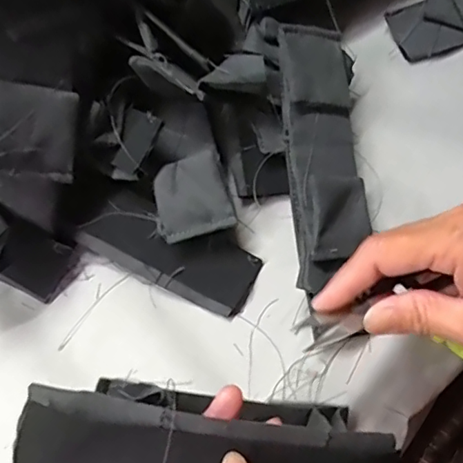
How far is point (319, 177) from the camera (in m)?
0.333
